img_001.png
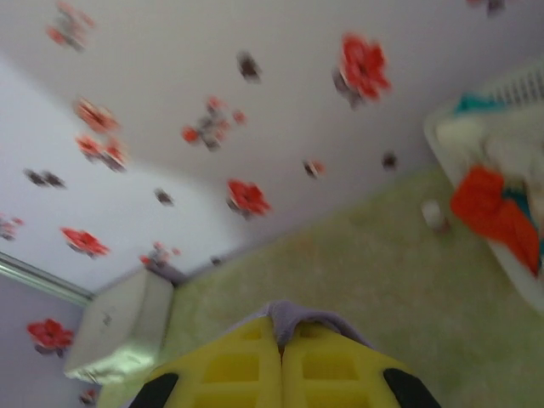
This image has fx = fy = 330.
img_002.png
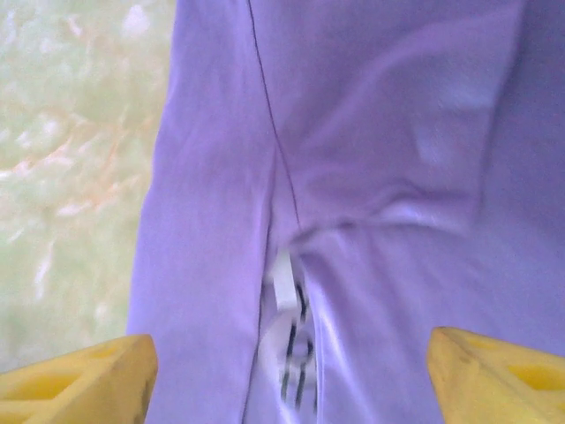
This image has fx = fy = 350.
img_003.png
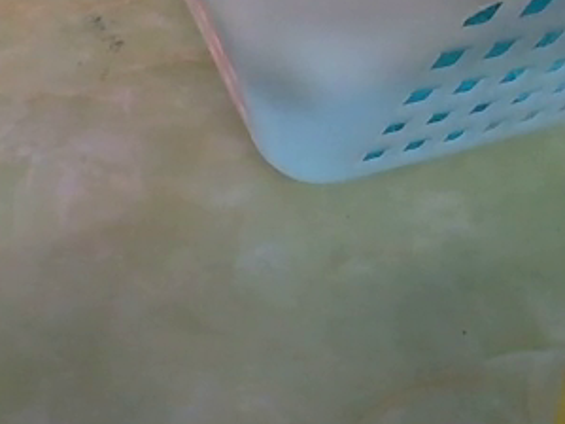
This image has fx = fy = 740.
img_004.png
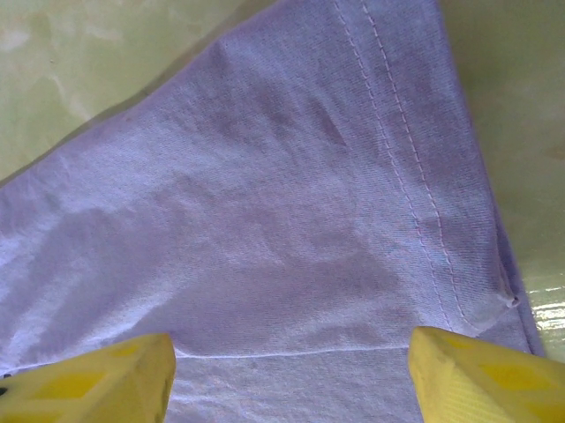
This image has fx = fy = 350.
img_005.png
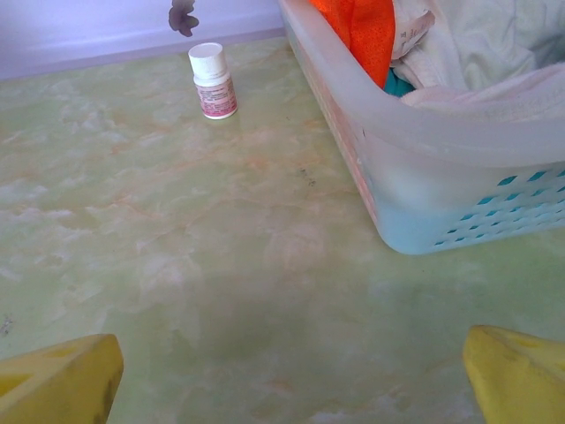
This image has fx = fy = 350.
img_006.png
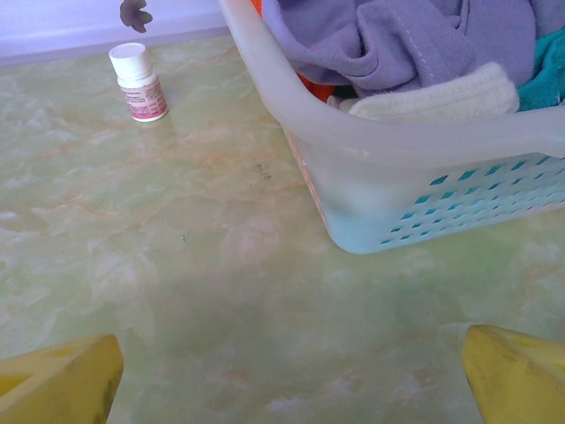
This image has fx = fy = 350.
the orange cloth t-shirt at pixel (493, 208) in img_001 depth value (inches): 14.2
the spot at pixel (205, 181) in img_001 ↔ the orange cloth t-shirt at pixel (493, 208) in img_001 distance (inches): 19.3
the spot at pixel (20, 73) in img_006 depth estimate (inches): 12.9
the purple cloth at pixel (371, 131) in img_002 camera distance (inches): 6.5
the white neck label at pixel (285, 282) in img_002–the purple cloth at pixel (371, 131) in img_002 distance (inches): 3.4
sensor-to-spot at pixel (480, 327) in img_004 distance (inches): 4.4
